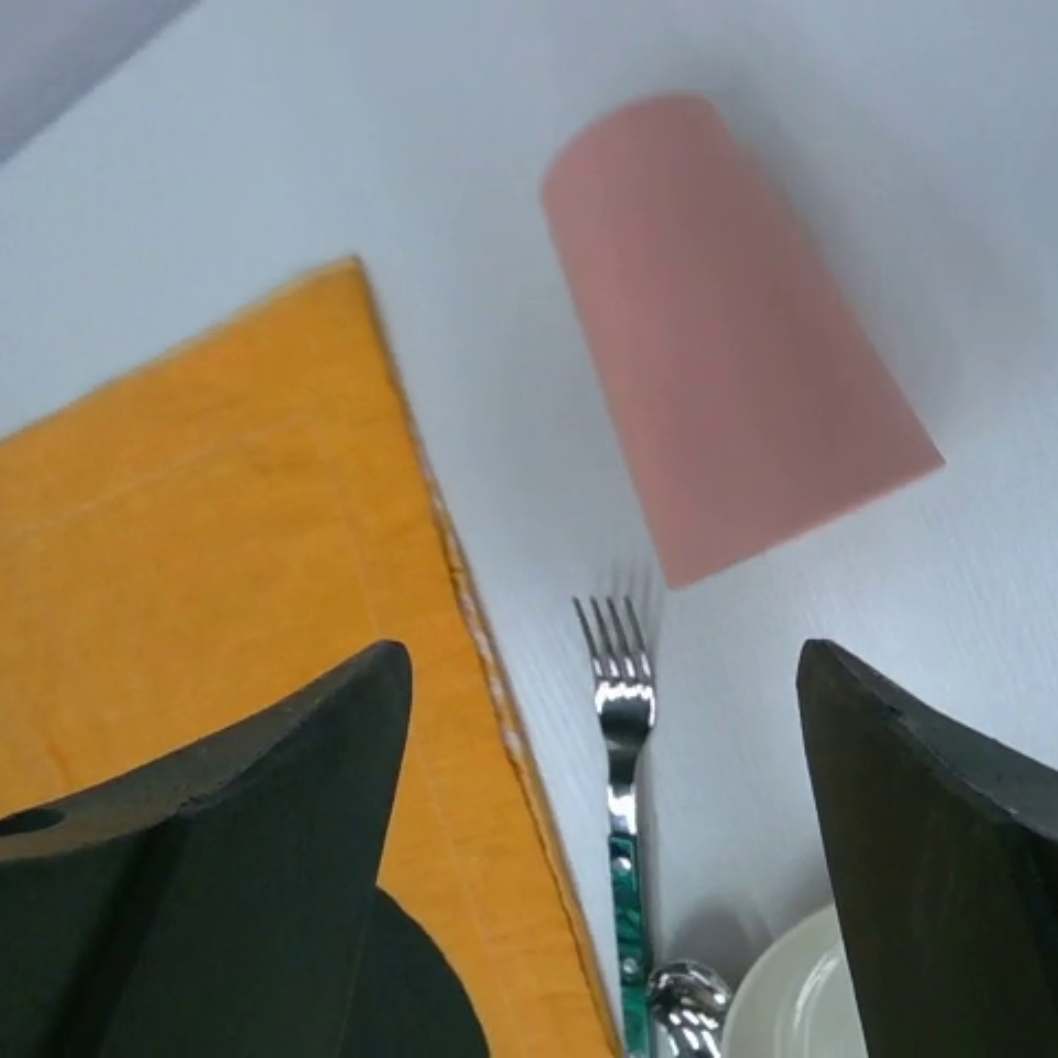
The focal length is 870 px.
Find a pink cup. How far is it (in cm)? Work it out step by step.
Position in the image: (719, 281)
Endpoints: (608, 114), (808, 527)
Size in pixels = sqrt((808 - 608)^2 + (527 - 114)^2) = 459 px
Physical size: about 15.4 cm
Distance = focal length * physical size / size in pixels = 870 * 15.4 / 459 = 29.2 cm
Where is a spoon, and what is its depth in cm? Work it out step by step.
Position in the image: (691, 997)
Endpoints: (651, 1009), (728, 1009)
Size in pixels = 728 - 651 = 77 px
Physical size: about 3.2 cm
Distance = focal length * physical size / size in pixels = 870 * 3.2 / 77 = 36.2 cm
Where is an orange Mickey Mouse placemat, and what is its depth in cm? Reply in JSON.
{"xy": [179, 545], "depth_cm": 40.1}
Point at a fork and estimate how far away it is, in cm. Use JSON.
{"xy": [620, 662], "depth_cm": 33.0}
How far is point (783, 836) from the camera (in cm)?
31.9
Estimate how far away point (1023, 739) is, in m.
0.28
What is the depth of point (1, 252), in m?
0.41
